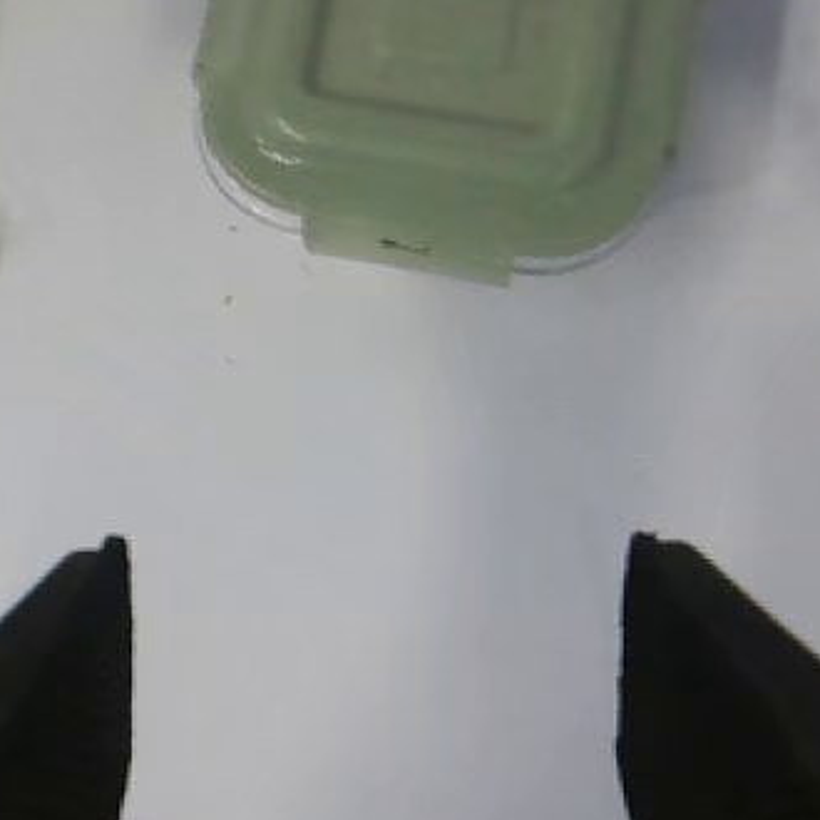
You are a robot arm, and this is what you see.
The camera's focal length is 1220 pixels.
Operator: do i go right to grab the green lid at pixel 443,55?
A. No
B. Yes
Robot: B
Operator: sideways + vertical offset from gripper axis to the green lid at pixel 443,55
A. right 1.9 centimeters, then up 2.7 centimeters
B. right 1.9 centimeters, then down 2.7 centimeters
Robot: A
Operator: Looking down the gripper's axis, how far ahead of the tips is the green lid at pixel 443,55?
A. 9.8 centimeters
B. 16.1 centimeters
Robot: B
